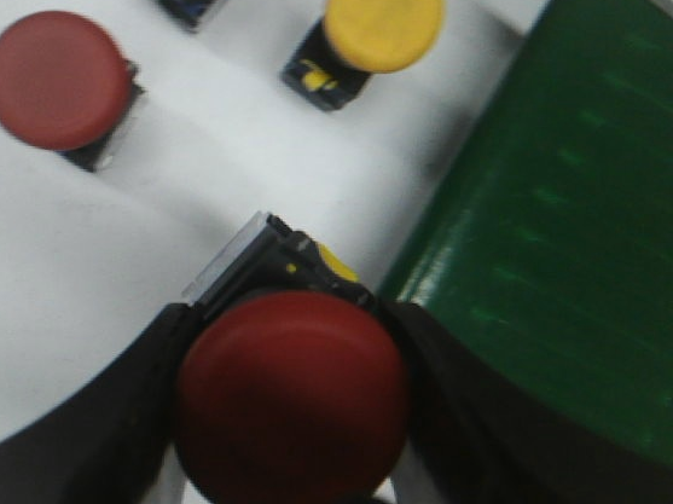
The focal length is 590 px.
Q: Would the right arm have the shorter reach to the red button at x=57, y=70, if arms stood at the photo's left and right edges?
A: no
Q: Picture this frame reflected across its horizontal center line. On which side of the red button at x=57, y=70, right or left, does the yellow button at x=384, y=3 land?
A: right
